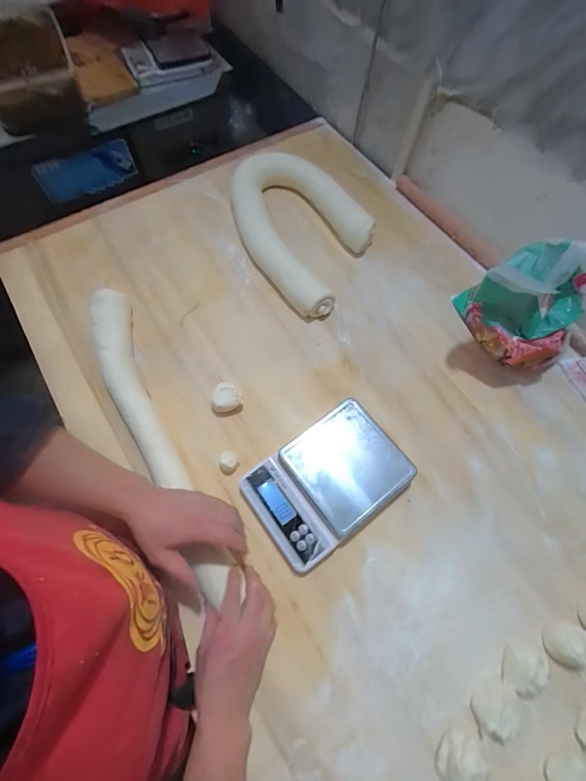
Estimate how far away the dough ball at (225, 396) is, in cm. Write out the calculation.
Endpoints: (226, 382), (226, 414)
True size ≈ 5.2 cm
Apparent size = 414 - 382 = 32 px
Focal length ≈ 350 px
Depth = focal length · true size / apparent size = 350 · 5.2 / 32 = 56.9 cm
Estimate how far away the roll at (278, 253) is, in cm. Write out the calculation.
Endpoints: (230, 196), (334, 300)
True size ≈ 28.7 cm
Apparent size = √((334 - 230)² + (300 - 196)²) = 147 px
Depth = focal length · true size / apparent size = 350 · 28.7 / 147 = 68.3 cm
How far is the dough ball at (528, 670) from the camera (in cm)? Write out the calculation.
Endpoints: (525, 643), (525, 698)
True size ≈ 6.7 cm
Apparent size = 698 - 643 = 55 px
Depth = focal length · true size / apparent size = 350 · 6.7 / 55 = 42.6 cm
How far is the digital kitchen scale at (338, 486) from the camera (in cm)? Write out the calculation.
Endpoints: (266, 531), (387, 435)
True size ≈ 22.7 cm
Apparent size = √((387 - 266)² + (531 - 435)²) = 154 px
Depth = focal length · true size / apparent size = 350 · 22.7 / 154 = 51.6 cm
